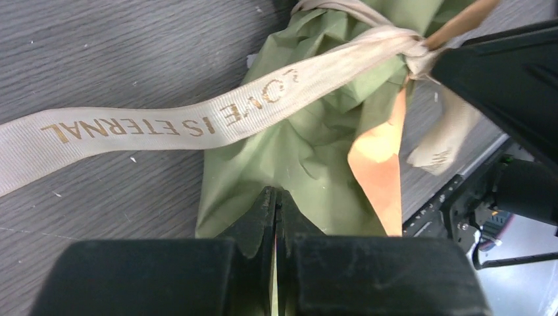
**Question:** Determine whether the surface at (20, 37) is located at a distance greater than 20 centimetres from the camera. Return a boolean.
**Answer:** false

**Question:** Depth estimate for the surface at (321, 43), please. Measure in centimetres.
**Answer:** The camera is separated from the surface at (321, 43) by 12.8 centimetres.

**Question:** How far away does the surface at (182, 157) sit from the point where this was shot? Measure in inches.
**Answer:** Measured from the camera, the surface at (182, 157) is 6.0 inches away.

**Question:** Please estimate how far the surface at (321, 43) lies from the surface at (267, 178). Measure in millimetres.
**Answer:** A straight line from the surface at (321, 43) to the surface at (267, 178) would be 68 millimetres long.

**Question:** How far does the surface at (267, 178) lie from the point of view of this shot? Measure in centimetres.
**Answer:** The surface at (267, 178) has a depth from the camera of 14.1 centimetres.

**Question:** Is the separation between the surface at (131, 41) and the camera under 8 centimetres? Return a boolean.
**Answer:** false

